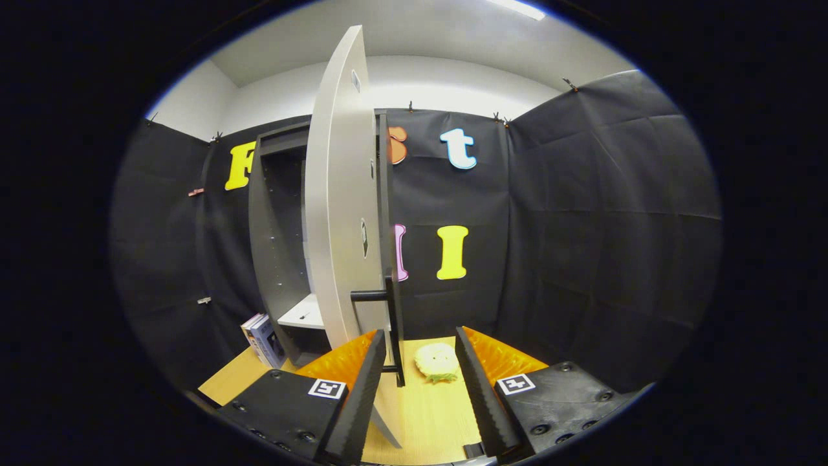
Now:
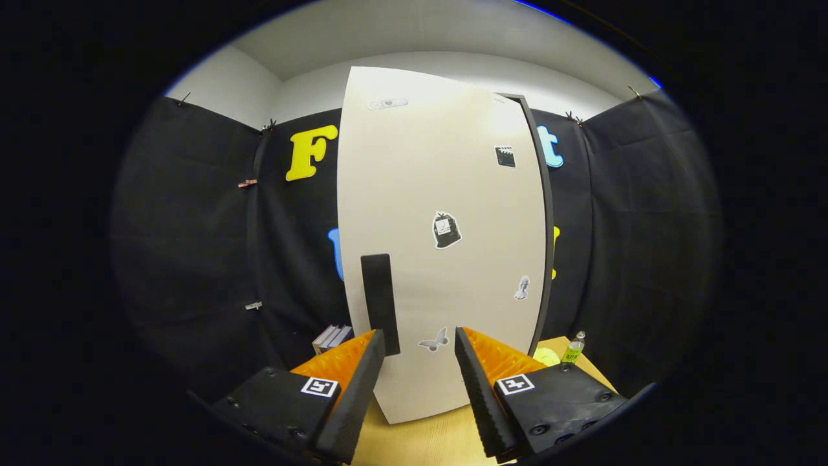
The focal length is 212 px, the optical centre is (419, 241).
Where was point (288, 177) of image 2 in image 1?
[227, 187]
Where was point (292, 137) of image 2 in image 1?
[232, 150]
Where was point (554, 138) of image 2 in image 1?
[469, 140]
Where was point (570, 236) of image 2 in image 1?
[480, 236]
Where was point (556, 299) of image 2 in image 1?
[470, 295]
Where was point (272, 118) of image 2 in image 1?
[219, 130]
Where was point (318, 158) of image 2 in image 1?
[249, 170]
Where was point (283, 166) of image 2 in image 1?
[224, 176]
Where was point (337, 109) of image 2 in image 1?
[269, 123]
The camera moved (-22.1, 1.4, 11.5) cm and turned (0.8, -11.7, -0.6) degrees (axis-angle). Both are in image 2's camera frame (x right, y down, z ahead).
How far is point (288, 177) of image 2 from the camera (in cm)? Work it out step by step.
In image 1: (227, 187)
Lens distortion: too large to triangulate
Depth by eye ≈ 77.4 cm
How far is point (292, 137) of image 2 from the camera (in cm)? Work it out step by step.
In image 1: (232, 150)
Lens distortion: too large to triangulate
Depth by eye ≈ 75.5 cm
